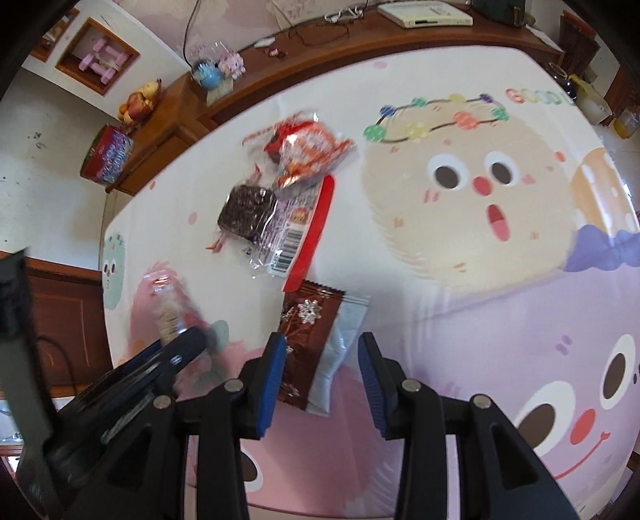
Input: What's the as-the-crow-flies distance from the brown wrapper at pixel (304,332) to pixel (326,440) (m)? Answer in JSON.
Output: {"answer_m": 0.082}
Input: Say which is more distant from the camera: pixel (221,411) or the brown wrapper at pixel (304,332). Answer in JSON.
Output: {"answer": "brown wrapper at pixel (304,332)"}
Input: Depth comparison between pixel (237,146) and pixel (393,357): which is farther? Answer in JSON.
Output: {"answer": "pixel (237,146)"}
